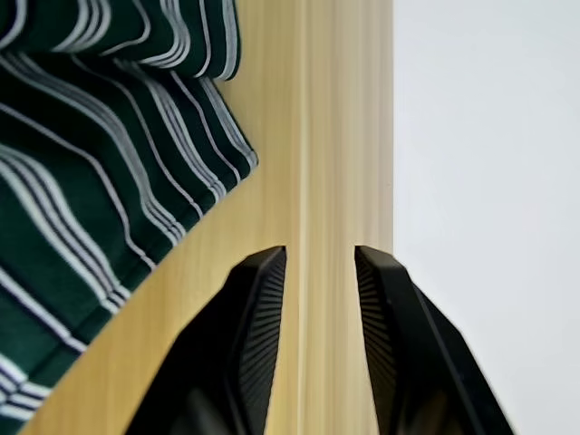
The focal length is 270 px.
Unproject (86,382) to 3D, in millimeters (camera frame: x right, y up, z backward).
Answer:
(-102, -72, -131)

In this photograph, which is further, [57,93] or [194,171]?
[194,171]

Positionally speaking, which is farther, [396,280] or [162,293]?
[162,293]

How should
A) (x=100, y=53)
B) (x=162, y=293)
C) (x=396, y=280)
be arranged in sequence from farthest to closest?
(x=162, y=293), (x=100, y=53), (x=396, y=280)

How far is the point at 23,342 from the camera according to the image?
0.271 ft

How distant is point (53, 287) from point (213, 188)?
94mm

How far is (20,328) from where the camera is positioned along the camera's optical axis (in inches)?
3.23

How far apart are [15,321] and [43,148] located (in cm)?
5.3

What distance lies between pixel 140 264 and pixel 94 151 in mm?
51

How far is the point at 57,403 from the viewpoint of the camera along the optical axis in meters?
0.122

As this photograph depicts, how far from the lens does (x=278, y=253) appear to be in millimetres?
93

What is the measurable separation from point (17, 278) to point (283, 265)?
80 mm

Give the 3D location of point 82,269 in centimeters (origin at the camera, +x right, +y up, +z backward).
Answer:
(-8.0, -1.3, -10.1)

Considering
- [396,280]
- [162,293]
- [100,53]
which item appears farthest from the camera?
[162,293]

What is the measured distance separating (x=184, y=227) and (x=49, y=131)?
0.070 metres

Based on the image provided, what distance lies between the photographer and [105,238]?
0.349 feet

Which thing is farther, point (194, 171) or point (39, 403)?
point (194, 171)

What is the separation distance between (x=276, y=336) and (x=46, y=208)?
8.2cm

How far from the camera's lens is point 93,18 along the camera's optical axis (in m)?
0.081

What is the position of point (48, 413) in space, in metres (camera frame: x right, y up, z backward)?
(-0.112, -0.080, -0.120)

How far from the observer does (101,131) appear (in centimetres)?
10.1

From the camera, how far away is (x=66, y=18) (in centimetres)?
7.5

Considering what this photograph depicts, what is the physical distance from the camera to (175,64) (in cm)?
12.8
